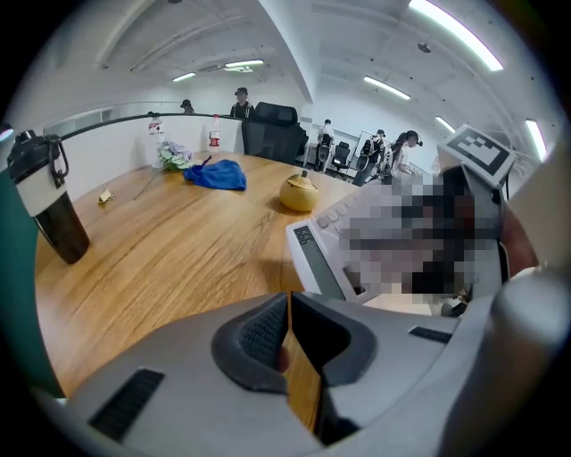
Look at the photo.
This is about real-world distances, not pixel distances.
- the spot at (250, 199) ↔ the spot at (288, 188) distance: 3.8 inches
- the spot at (224, 108) rearward offset from the spot at (288, 188): 117.3 inches
- camera-to-spot at (233, 282) distance: 5.9 inches
- closer to viewer the spot at (371, 123) vs the spot at (250, 199): the spot at (250, 199)
- the spot at (242, 203) or the spot at (233, 298) in front: the spot at (233, 298)
- dist the spot at (233, 282) to the spot at (371, 123): 197.1 inches
